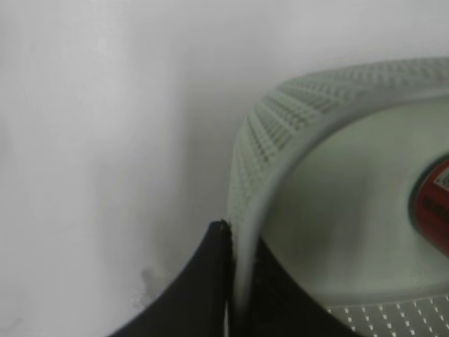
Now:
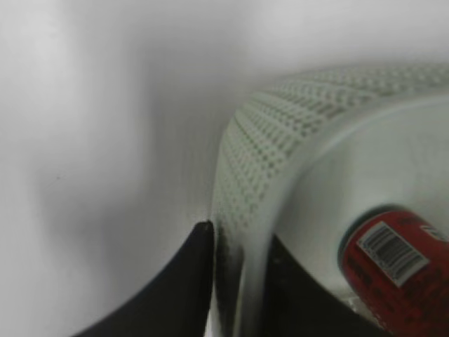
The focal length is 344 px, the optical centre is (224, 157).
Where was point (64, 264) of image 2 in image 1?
out of view
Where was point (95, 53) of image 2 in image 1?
out of view
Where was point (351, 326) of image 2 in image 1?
on the gripper
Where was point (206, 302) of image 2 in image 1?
on the gripper
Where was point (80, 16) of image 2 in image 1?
out of view
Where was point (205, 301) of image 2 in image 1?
on the gripper
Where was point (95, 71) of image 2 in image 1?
out of view
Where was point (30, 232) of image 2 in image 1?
out of view
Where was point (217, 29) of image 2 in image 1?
out of view
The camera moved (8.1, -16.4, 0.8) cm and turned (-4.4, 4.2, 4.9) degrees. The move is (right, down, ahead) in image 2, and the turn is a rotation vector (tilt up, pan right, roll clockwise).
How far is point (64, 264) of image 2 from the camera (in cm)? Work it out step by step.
Same point in image 1: out of view, so can't triangulate
Depth ≈ 15.5 cm
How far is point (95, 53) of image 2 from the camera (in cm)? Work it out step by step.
Same point in image 1: out of view, so can't triangulate
Depth ≈ 12.9 cm
